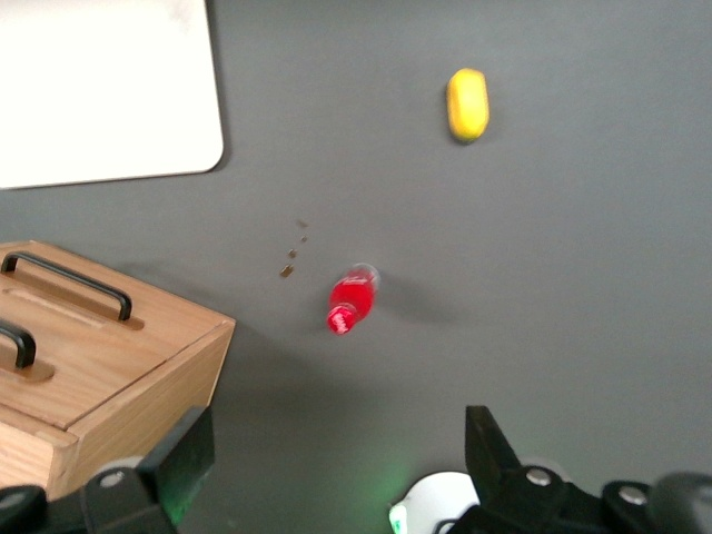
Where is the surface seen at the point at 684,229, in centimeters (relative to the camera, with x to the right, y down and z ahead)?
(43.2, -5.0, 56.7)

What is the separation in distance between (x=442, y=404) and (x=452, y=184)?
12.86 inches

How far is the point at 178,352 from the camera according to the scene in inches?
19.79

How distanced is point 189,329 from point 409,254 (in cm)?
31.4

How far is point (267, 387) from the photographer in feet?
2.187

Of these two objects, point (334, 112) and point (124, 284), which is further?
point (124, 284)

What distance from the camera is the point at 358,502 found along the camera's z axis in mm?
692

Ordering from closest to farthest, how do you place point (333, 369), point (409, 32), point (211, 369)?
point (409, 32) → point (211, 369) → point (333, 369)

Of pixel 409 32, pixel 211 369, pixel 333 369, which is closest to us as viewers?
pixel 409 32

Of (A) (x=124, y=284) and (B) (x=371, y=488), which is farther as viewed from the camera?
(B) (x=371, y=488)

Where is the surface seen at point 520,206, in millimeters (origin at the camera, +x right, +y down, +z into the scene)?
(215, -83, 580)

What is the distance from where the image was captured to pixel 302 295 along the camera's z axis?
0.633 m

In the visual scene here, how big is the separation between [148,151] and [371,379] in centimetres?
46.5

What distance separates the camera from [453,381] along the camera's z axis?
63.8 cm

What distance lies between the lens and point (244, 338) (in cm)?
65.4

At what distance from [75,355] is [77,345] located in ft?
0.069

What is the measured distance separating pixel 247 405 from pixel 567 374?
1.600 feet

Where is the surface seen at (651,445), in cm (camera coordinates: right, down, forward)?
(43.1, 26.5, 63.0)

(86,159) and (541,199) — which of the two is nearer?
(541,199)

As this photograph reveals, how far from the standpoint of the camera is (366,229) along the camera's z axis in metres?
0.606

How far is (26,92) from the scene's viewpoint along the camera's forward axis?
2.000 feet

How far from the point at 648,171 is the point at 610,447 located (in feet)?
1.326

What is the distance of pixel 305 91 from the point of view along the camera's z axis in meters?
0.576
